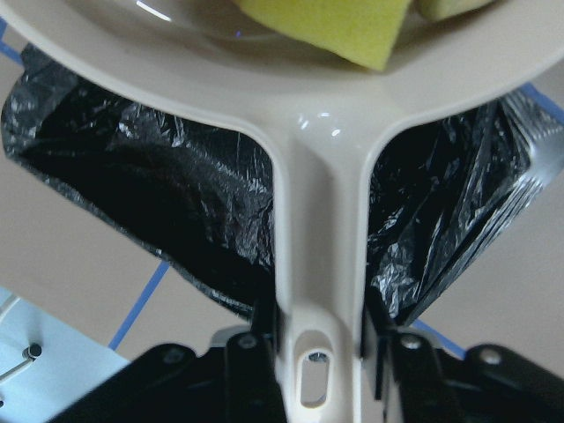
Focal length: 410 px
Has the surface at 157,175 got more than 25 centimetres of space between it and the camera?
yes
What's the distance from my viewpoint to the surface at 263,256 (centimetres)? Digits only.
36.8
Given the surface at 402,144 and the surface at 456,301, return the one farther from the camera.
surface at 456,301
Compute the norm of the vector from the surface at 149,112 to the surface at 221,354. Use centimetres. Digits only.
27.9
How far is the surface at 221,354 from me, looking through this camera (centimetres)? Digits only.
10.7
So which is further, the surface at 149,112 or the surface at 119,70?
surface at 149,112
